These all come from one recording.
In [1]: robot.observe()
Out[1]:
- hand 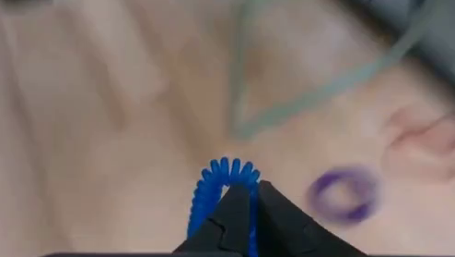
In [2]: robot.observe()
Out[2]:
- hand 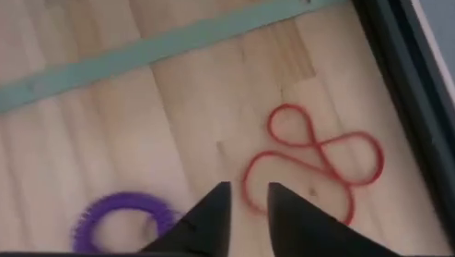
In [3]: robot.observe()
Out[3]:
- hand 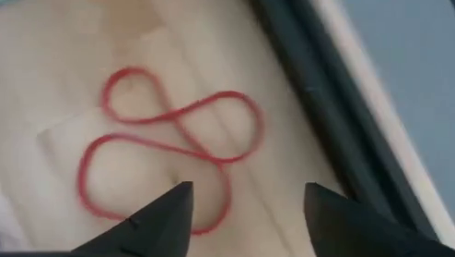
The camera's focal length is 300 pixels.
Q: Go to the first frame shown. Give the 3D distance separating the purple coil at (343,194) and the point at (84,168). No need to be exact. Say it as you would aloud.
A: twenty-two centimetres
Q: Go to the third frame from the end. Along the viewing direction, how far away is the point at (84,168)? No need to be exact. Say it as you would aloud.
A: twenty-five centimetres
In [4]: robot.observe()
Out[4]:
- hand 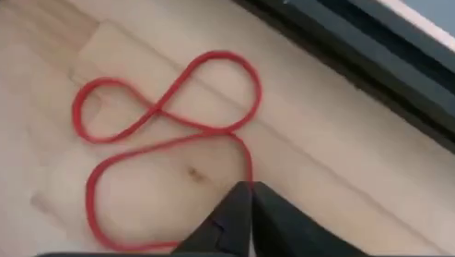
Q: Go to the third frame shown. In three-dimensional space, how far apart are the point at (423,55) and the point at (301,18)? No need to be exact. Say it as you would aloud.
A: seven centimetres
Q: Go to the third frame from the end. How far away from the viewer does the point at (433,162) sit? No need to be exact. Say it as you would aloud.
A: sixteen centimetres
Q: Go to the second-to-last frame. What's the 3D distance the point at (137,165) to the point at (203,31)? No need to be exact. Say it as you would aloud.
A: seven centimetres
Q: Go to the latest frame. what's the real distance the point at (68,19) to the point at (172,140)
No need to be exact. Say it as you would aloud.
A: six centimetres
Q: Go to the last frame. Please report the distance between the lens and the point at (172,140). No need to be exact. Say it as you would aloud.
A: eleven centimetres
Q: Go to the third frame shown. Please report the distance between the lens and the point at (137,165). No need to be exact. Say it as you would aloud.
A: thirteen centimetres
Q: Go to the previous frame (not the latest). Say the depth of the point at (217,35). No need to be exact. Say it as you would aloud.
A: thirteen centimetres
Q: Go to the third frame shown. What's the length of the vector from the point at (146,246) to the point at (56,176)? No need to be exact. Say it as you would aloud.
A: eight centimetres
